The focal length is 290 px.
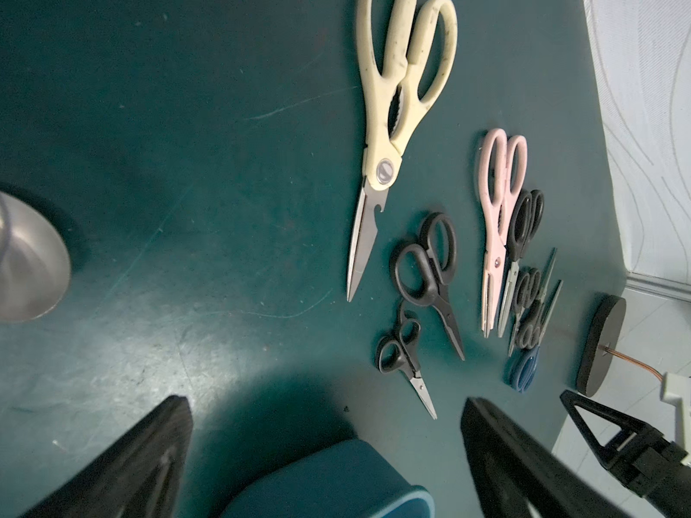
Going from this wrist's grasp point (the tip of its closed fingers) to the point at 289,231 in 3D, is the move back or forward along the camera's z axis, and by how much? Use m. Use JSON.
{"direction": "forward", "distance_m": 0.072}

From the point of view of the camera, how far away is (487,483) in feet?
0.289

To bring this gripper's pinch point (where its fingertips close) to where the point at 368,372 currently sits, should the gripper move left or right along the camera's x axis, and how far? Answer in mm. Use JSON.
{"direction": "right", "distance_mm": 24}

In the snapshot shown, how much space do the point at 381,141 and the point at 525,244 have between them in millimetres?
244

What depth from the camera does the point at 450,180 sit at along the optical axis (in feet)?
0.805

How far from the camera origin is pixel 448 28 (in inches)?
7.72

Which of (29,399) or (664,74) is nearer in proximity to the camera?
(29,399)

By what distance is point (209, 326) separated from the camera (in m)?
0.153

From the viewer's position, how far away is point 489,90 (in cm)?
24.7

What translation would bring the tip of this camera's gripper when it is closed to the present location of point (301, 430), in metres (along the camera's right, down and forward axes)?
(-0.027, 0.068, 0.116)

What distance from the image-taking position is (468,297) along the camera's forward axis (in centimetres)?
30.6

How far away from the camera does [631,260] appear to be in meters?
0.693

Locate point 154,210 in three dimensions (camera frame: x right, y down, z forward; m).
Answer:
(-0.086, -0.020, 0.125)

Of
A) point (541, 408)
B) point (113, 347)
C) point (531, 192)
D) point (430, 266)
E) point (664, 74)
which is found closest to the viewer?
point (113, 347)

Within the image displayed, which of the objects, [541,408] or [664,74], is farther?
[541,408]

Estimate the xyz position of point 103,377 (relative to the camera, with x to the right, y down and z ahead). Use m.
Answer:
(-0.113, 0.052, 0.129)

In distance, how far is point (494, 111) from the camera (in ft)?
0.849

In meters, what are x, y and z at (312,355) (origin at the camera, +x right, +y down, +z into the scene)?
(-0.024, 0.062, 0.201)

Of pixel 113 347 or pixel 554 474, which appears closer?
pixel 554 474

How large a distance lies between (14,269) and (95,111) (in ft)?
0.200

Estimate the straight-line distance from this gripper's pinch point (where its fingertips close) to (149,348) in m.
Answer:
0.100

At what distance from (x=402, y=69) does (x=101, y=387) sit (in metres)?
0.226

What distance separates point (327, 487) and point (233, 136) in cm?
21.2

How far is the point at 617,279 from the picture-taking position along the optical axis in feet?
2.222

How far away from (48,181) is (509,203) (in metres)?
0.337

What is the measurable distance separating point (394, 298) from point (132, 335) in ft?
0.574

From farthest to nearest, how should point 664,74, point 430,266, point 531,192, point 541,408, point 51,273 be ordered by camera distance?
point 541,408
point 664,74
point 531,192
point 430,266
point 51,273
